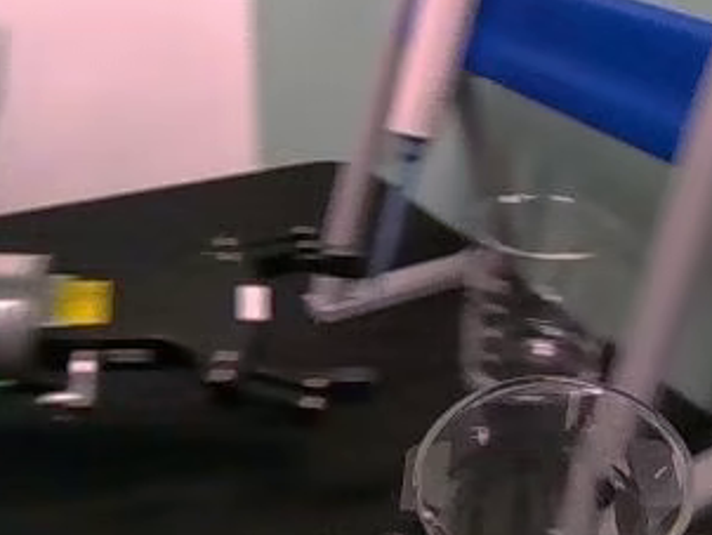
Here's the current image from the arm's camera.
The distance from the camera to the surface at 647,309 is 42.5cm.
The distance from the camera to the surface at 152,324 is 44.1cm.
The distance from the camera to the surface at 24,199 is 115.3cm.
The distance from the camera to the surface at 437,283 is 72.1cm.
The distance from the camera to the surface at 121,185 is 119.3cm.
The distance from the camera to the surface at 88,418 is 58.8cm.
